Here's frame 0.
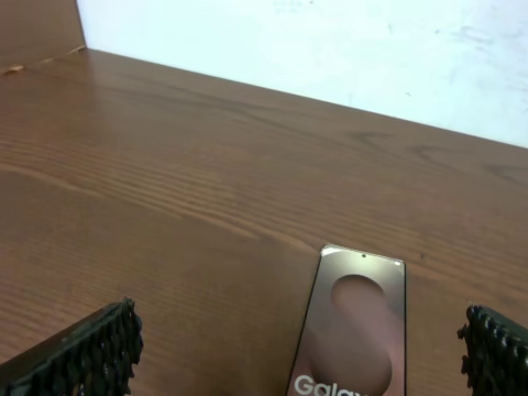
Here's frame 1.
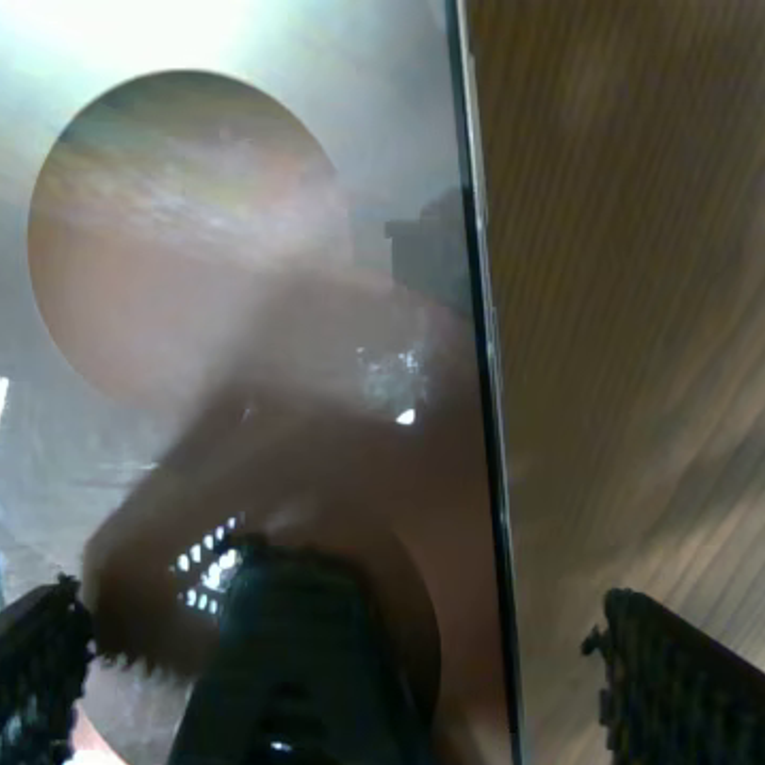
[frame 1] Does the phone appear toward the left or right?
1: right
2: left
2
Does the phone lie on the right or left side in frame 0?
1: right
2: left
1
